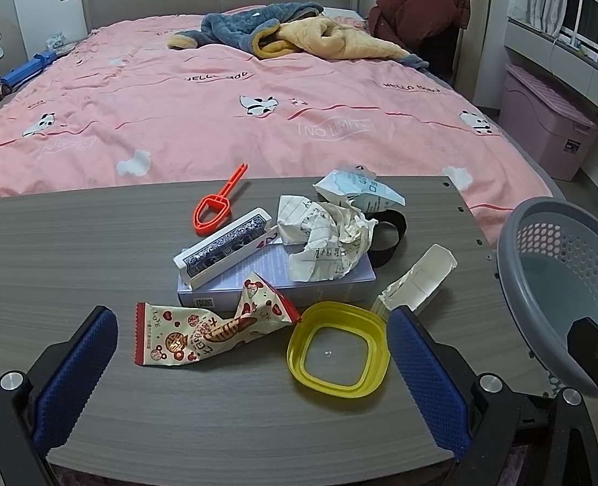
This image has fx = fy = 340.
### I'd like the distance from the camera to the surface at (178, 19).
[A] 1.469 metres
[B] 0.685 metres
A

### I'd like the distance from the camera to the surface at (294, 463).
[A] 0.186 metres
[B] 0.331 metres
A

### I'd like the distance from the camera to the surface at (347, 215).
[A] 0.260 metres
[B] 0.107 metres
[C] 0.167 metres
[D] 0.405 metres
A

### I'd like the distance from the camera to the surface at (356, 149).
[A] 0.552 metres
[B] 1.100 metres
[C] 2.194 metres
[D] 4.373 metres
A

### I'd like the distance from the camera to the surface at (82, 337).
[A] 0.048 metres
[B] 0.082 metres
B

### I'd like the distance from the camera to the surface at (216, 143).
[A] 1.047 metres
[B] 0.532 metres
B

